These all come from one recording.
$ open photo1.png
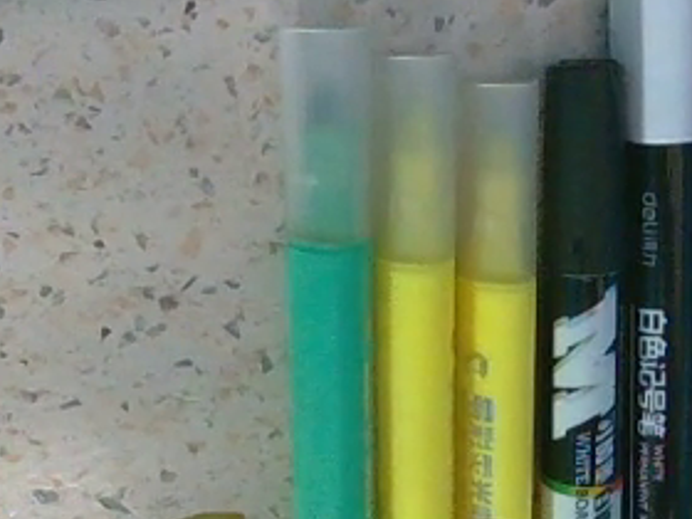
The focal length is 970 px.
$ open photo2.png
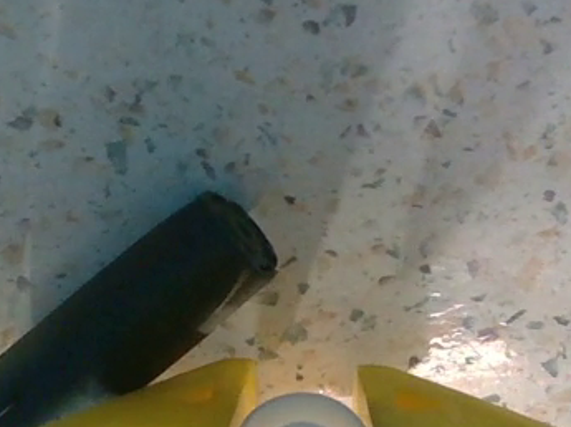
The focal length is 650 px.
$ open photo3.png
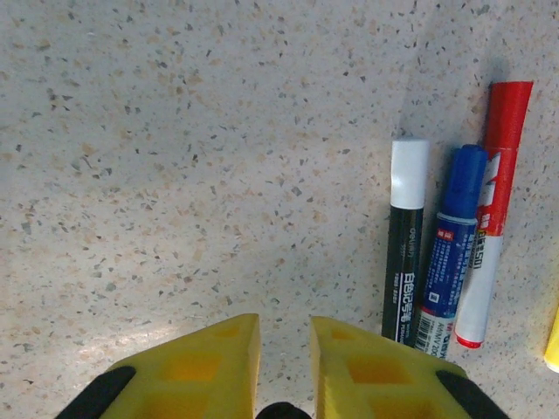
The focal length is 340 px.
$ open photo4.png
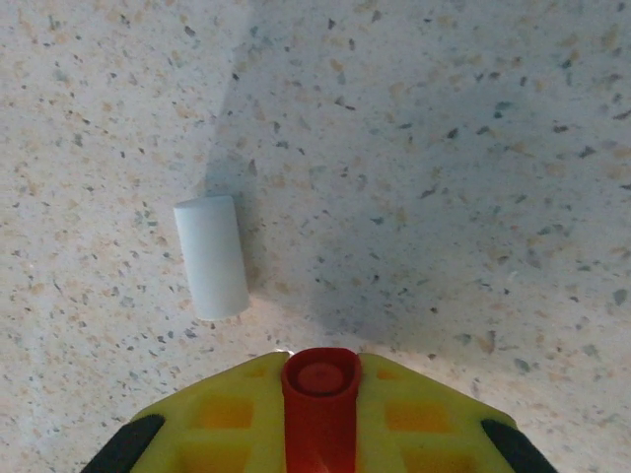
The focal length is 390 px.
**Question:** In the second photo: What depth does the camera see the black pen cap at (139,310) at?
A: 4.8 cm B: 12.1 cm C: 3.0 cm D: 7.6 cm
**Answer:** D

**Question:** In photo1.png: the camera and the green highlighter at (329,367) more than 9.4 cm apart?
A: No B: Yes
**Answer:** B

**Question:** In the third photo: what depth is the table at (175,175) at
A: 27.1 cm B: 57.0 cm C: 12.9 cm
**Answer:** C

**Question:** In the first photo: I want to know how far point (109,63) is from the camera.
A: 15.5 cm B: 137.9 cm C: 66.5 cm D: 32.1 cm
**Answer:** A

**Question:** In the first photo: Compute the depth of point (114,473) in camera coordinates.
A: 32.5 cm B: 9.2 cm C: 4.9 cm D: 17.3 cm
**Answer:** D

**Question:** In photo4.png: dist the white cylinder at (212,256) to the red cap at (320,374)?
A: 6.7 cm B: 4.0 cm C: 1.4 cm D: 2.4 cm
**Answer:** B

